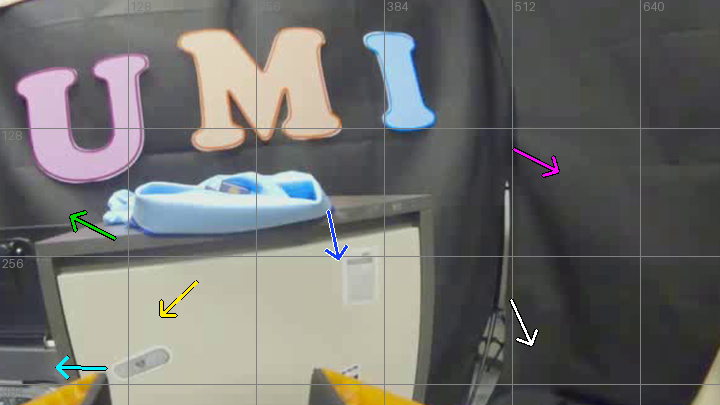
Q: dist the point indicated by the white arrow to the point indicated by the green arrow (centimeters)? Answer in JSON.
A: {"answer_cm": 146.7}
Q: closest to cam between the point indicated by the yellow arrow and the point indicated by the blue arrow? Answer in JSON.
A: {"answer": "point indicated by the yellow arrow"}
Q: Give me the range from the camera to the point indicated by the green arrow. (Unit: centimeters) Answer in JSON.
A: {"answer_cm": 68.0}
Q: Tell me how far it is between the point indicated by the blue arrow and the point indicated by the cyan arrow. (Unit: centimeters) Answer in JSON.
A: {"answer_cm": 53.6}
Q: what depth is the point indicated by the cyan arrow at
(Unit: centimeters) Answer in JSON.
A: {"answer_cm": 48.1}
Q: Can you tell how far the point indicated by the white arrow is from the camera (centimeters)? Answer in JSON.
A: {"answer_cm": 127.7}
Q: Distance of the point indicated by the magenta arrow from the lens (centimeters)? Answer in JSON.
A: {"answer_cm": 116.0}
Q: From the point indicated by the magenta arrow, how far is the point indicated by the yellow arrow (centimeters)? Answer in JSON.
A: {"answer_cm": 118.7}
